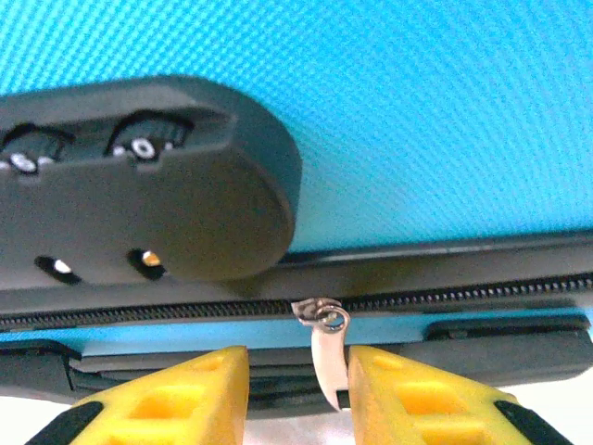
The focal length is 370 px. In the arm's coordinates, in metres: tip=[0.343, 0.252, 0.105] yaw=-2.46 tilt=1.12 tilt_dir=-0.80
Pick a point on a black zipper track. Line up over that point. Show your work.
Black zipper track: pixel (567, 283)
Where the gripper would land: (299, 364)
Error right in the image ≈ 0.065 m
Error up in the image ≈ 0.010 m
Image right, in the arm's axes = (cos(yaw), sin(yaw)) = (cos(-2.46), sin(-2.46)) = (-0.777, -0.630)
Image up, in the arm's axes = (-sin(yaw), cos(yaw)) = (0.630, -0.777)
Move = error right × image right + error up × image up = 0.065 × (-0.777, -0.630) + 0.010 × (0.630, -0.777) = (-0.044, -0.049) m
New position = tip + move = (0.343, 0.252) + (-0.044, -0.049) = (0.299, 0.203) m
Length of the move = √((-0.044)² + (-0.049)²) = 0.066 m
Lined up to begin with (within 0.02 m)? 0.066 ≥ 0.02, so no
